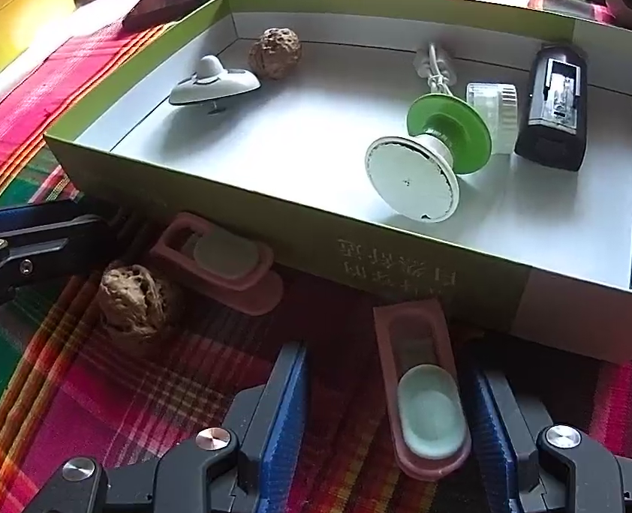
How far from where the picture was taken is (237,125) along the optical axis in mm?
210

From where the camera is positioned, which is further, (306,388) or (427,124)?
(427,124)

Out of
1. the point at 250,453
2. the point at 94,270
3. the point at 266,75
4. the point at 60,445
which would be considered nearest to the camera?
the point at 250,453

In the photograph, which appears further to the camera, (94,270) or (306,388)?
(94,270)

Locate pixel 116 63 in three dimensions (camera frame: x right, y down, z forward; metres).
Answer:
(-0.154, -0.141, 0.304)

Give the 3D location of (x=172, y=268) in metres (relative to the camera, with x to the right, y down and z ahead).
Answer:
(-0.047, 0.004, 0.145)

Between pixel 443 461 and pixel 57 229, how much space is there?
143 mm

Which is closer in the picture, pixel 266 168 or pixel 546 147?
pixel 546 147

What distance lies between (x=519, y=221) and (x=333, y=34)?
0.511 ft

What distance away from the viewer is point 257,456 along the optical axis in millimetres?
79

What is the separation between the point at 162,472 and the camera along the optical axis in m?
0.074

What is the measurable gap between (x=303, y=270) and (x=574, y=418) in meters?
0.092

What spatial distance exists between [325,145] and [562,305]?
0.120m

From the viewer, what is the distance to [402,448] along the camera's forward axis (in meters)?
0.095

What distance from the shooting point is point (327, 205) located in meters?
0.169

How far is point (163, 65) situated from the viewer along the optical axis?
0.229m

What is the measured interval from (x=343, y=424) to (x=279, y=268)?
0.190 feet

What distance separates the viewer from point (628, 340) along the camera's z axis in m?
0.098

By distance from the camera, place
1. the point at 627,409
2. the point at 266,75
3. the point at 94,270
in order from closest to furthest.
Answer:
the point at 627,409 → the point at 94,270 → the point at 266,75

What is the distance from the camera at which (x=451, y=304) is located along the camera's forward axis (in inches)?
4.79

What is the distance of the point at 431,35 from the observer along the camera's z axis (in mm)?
208

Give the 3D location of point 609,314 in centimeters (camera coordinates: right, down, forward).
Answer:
(6.9, 1.5, 9.4)

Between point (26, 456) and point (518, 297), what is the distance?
0.169 m
